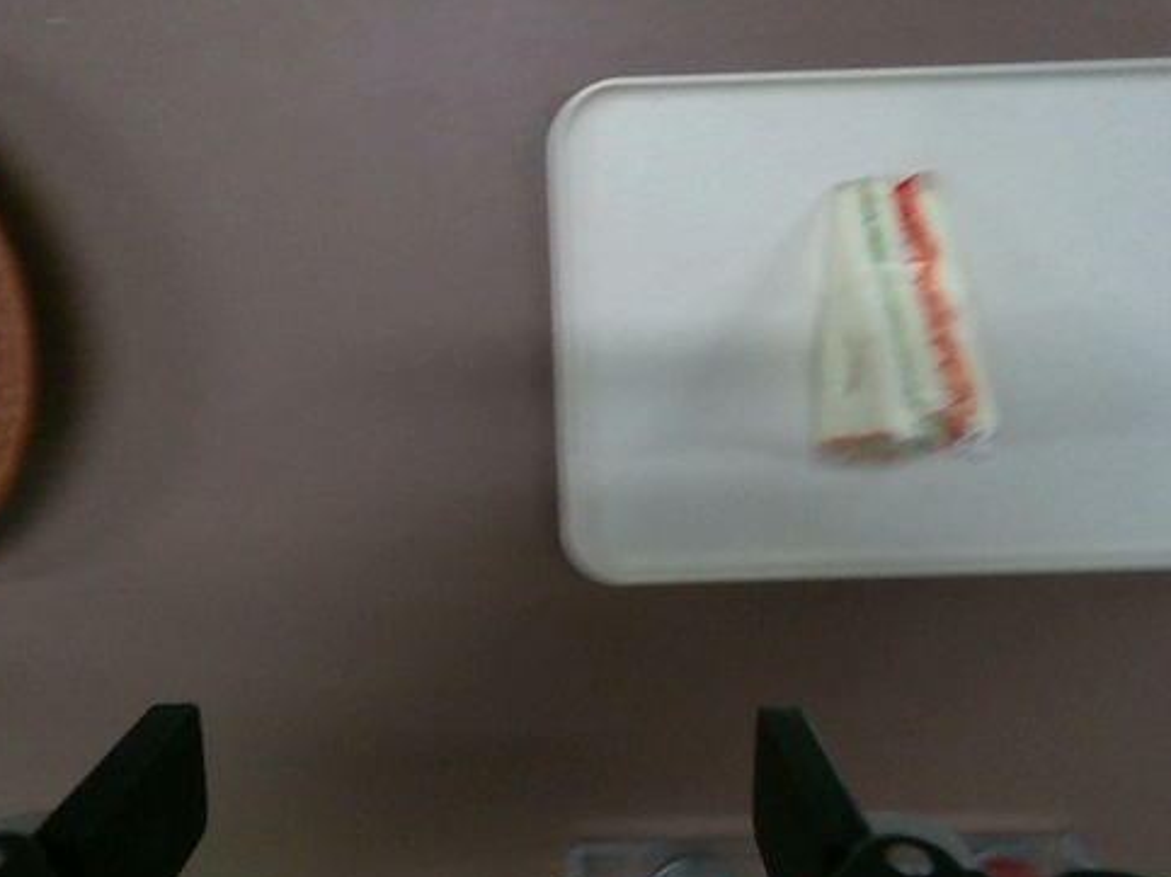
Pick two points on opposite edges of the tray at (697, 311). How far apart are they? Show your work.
Real size ≈ 26.6 cm
Edge pixels: (933, 68), (951, 574)
Size in pixels = √((951 − 933)² + (574 − 68)²) = 506 px
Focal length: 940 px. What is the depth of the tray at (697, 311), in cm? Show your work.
Depth = focal length × real size / size in pixels = 940 × 26.6 / 506 = 49.4 cm
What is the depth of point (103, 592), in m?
0.537
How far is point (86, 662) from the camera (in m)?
0.551
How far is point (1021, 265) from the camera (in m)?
0.472
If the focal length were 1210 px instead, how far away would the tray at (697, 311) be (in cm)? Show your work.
Depth = focal length × real size / size in pixels = 1210 × 26.6 / 506 = 63.6 cm
